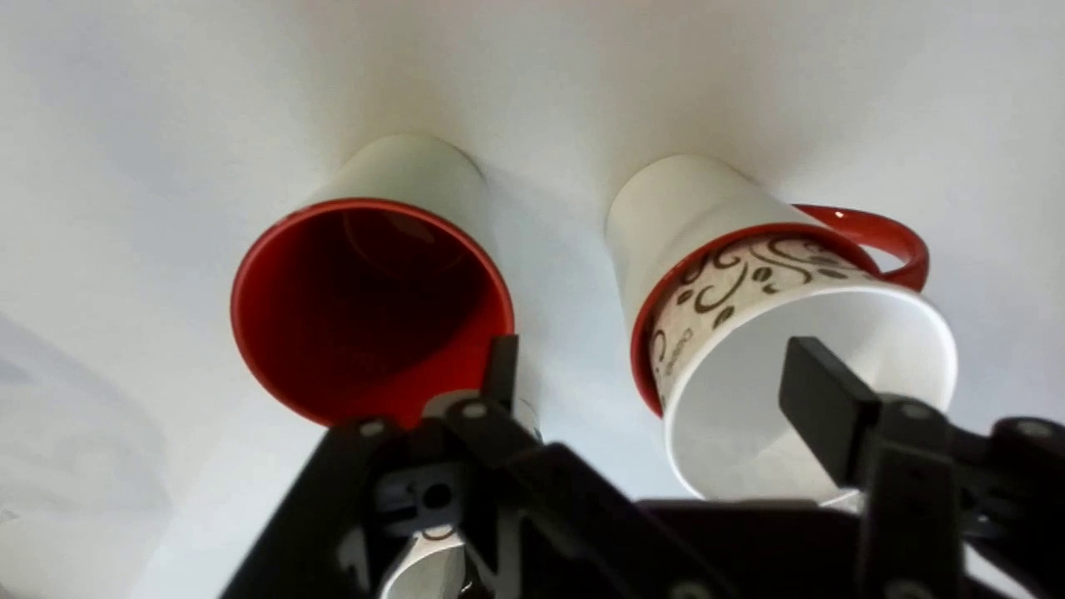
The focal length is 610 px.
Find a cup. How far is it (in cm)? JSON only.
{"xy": [745, 269], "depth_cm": 18.2}
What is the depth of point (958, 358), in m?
0.355
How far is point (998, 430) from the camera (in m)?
0.114
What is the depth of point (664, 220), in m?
0.226
